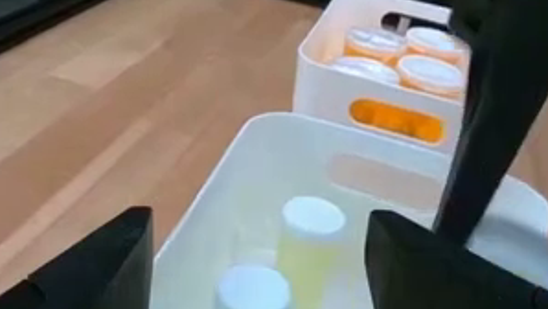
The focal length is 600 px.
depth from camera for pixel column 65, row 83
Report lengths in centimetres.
I'd say 45.6 centimetres.
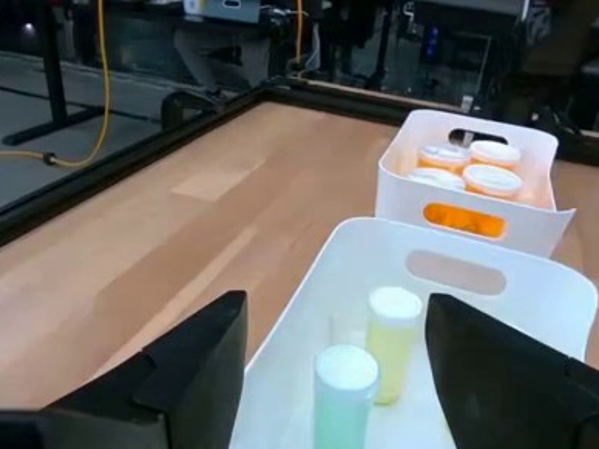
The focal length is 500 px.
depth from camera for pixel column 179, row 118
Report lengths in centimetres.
I'd say 66.8 centimetres.
